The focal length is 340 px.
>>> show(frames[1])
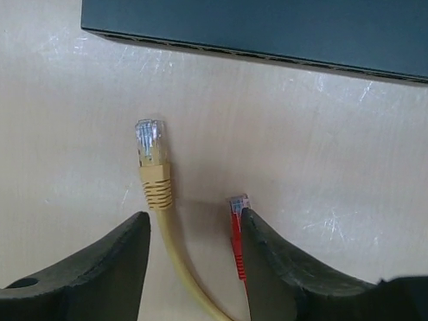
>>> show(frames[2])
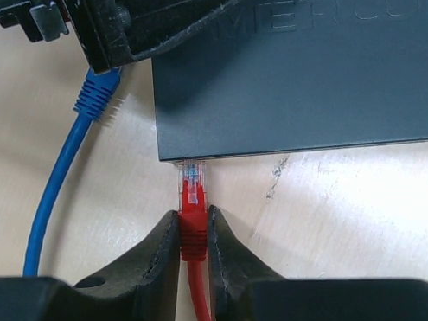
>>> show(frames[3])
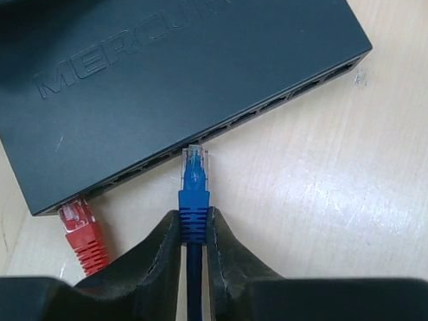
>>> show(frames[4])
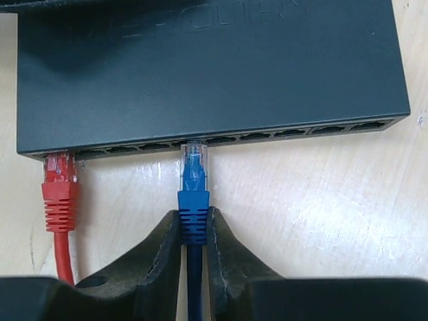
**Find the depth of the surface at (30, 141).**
13.9 centimeters

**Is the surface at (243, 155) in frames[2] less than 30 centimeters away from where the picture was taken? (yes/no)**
yes

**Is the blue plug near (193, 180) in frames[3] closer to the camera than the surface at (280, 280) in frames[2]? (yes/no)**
no

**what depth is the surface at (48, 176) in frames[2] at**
16.0 centimeters

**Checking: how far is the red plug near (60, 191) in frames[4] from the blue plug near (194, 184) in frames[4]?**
5.7 centimeters

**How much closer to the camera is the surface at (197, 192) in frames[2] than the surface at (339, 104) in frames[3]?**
2.2 centimeters

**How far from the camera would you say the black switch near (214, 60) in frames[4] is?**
13.9 centimeters

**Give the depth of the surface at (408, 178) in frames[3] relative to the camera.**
15.9 centimeters

